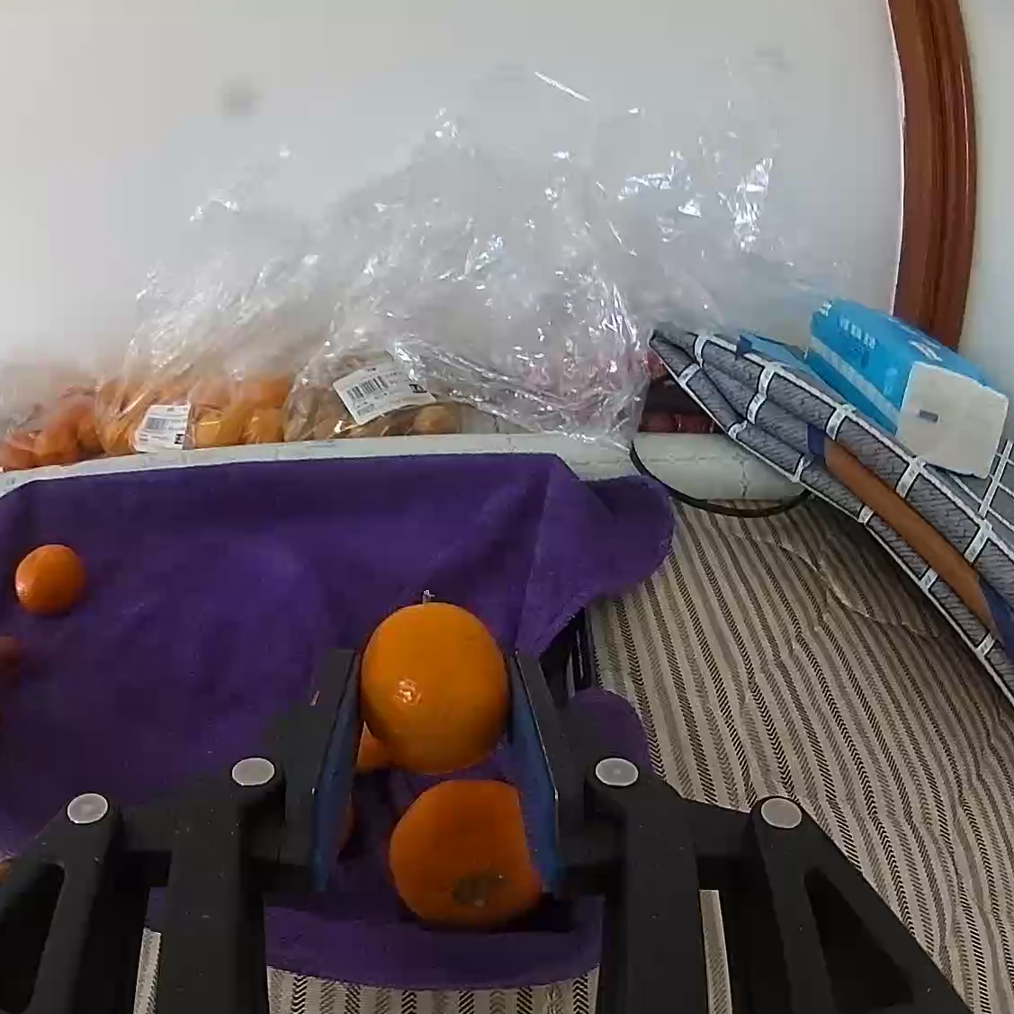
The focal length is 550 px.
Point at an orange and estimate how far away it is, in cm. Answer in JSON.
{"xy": [431, 678], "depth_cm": 10.3}
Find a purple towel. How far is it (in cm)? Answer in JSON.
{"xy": [221, 573], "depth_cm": 25.3}
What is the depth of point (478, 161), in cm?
25.8
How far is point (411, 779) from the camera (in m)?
0.161
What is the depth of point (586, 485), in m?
0.248
